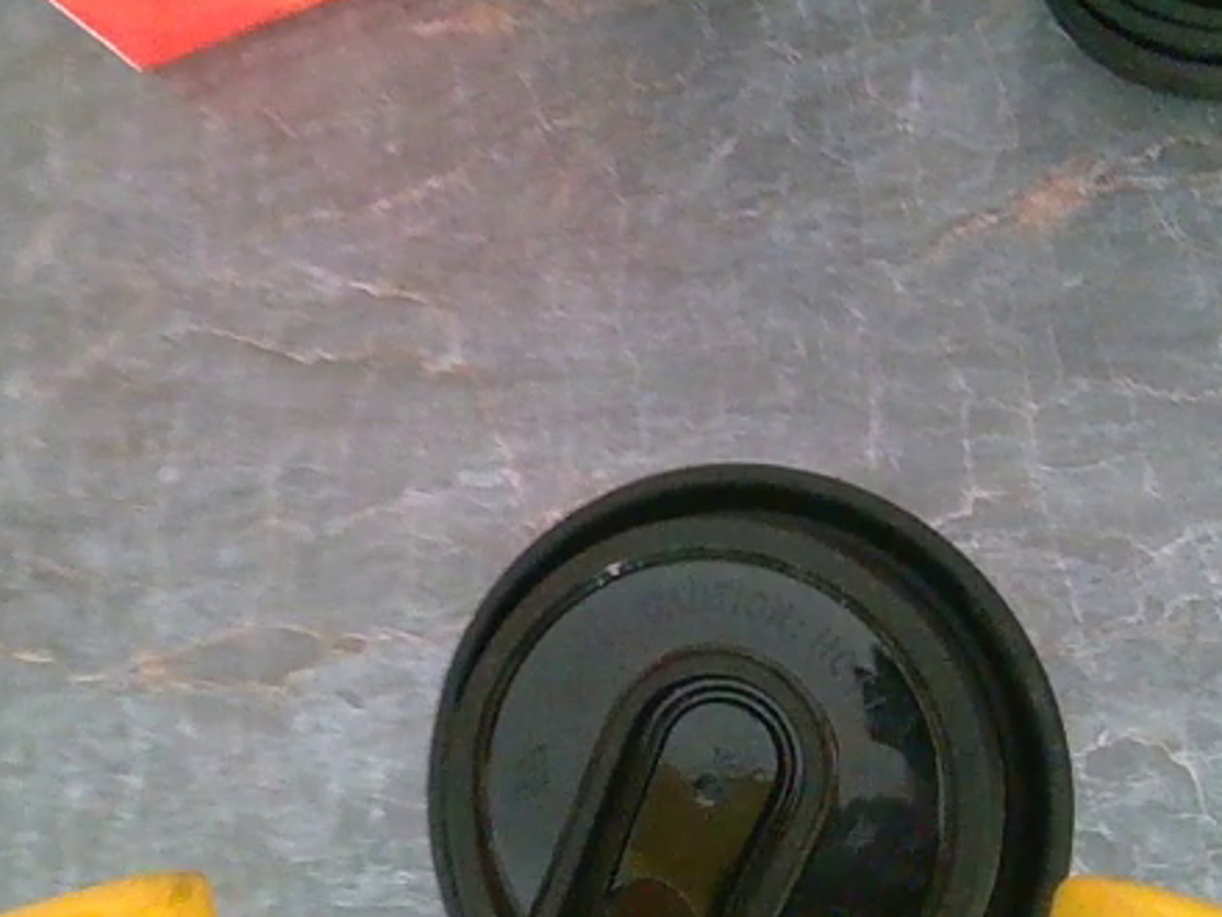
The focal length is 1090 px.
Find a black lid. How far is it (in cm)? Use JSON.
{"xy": [751, 768], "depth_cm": 13.4}
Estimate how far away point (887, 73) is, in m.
0.27
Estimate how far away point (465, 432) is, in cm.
29.1
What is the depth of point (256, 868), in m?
0.29
